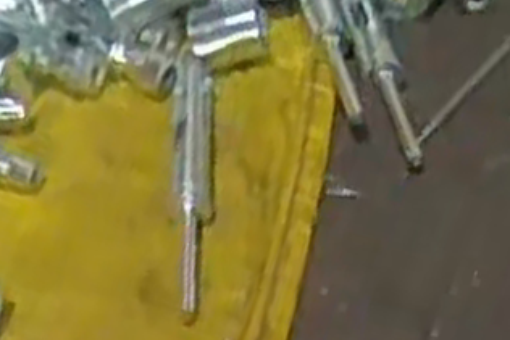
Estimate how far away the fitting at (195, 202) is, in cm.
52.9
